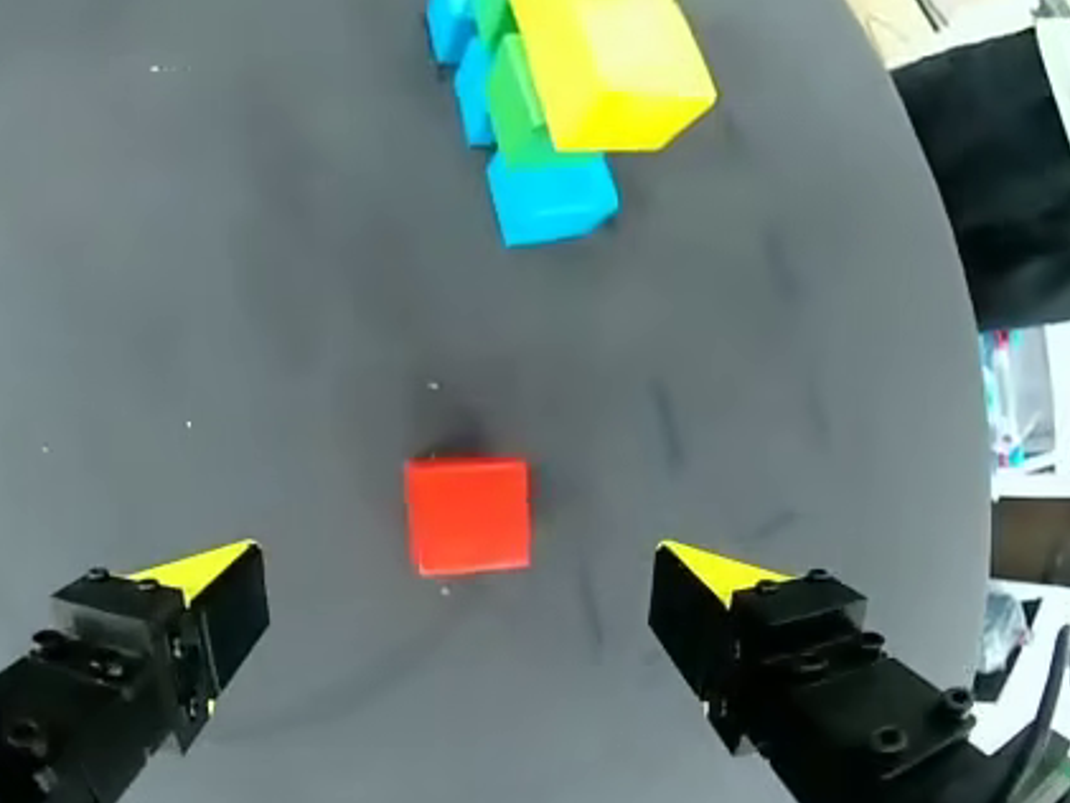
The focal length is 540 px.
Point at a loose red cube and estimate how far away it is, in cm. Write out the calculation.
Location: (466, 519)
Opposite edges: (407, 518), (529, 518)
Size in pixels = 529 - 407 = 122 px
Physical size ~ 3.3 cm
Depth = focal length * physical size / size in pixels = 540 * 3.3 / 122 = 14.6 cm
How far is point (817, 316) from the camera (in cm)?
21.1
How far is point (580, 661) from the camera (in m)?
0.170
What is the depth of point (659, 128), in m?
0.111
